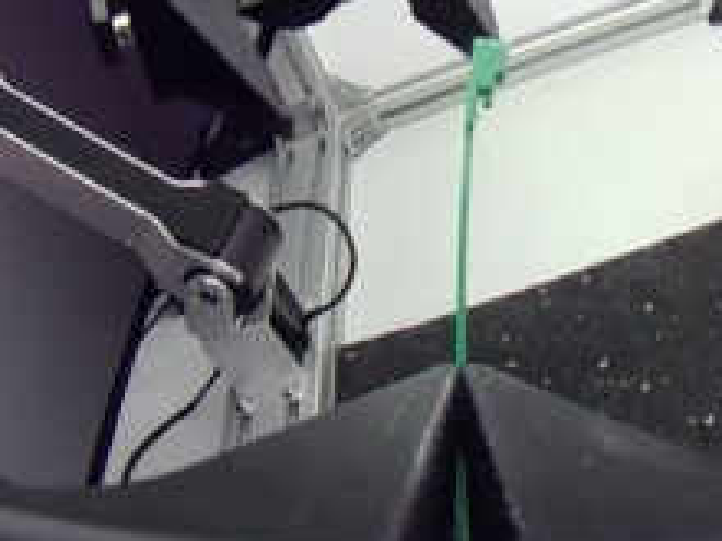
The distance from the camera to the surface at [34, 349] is 181.0 centimetres.
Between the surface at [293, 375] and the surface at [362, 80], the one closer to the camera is the surface at [293, 375].
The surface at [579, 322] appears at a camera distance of 49.9 centimetres.
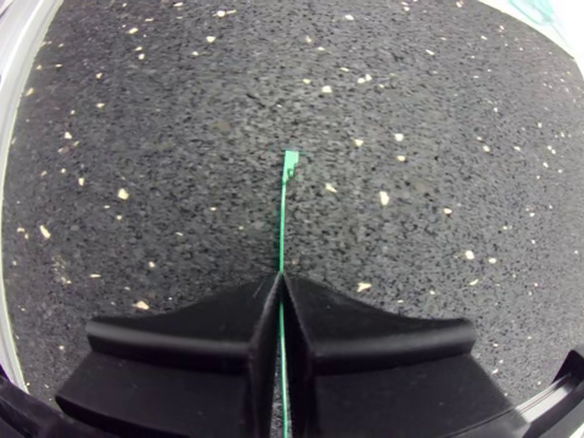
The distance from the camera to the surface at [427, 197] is 12.5 centimetres.
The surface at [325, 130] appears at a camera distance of 12.4 centimetres.
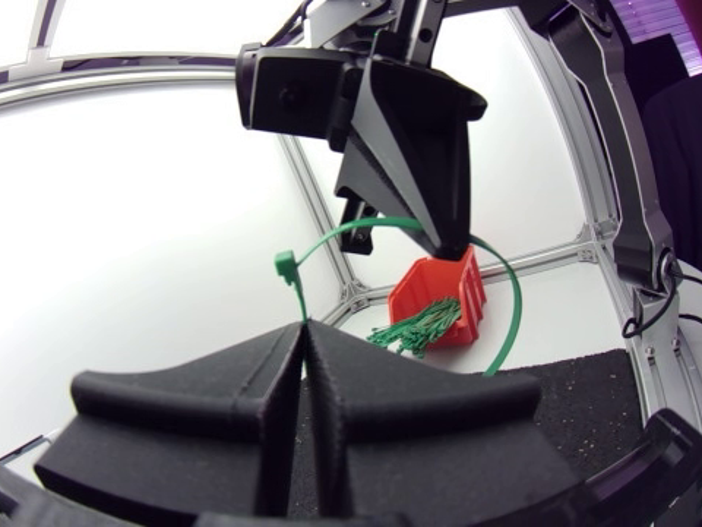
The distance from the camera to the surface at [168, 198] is 61.4 centimetres.
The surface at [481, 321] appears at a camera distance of 62.5 centimetres.
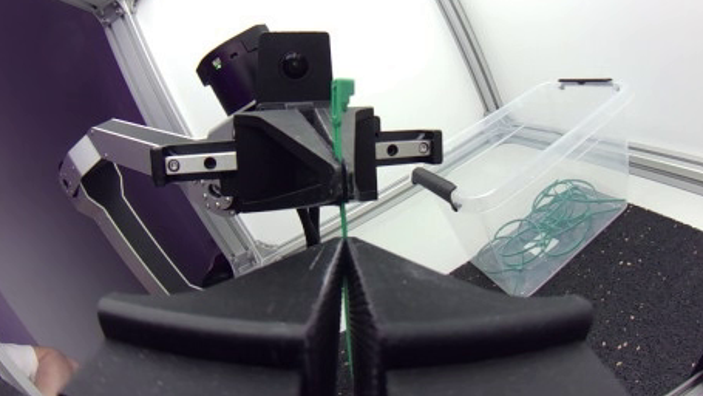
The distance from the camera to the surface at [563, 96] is 45.4 centimetres.
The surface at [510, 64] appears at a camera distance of 71.1 centimetres.
